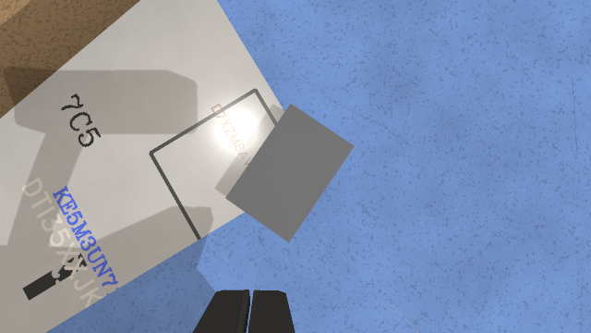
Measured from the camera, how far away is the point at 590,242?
16.3 cm

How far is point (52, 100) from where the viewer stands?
175mm

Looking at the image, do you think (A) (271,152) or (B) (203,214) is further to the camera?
(B) (203,214)

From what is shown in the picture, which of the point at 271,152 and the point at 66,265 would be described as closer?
the point at 271,152

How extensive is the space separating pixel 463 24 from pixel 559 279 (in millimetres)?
132

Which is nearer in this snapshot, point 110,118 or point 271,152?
point 271,152

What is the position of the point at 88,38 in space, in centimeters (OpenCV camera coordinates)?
(-10.6, -6.5, 17.4)

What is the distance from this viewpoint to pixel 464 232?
6.51 inches

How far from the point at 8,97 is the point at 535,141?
26.0 cm

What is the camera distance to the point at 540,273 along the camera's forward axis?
0.534 ft

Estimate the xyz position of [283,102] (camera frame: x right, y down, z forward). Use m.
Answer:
(-0.006, -0.032, 0.172)

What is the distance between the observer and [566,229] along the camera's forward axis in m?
0.16

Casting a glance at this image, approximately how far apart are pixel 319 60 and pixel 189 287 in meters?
0.13

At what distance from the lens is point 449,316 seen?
0.534 ft

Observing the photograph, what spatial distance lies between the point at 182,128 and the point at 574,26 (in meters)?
0.20

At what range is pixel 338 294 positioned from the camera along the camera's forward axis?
165 millimetres

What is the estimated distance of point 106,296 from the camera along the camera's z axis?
16.8cm
